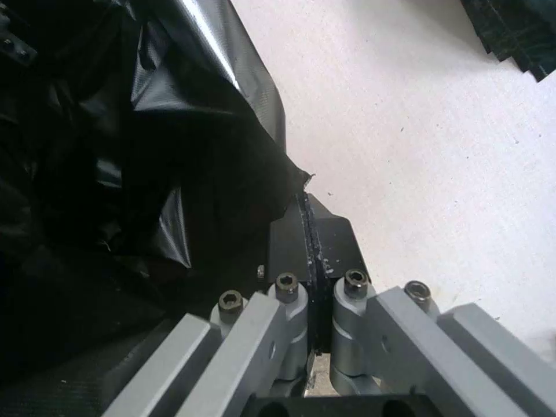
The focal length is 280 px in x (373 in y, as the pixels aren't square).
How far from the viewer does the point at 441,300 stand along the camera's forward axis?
0.47 m
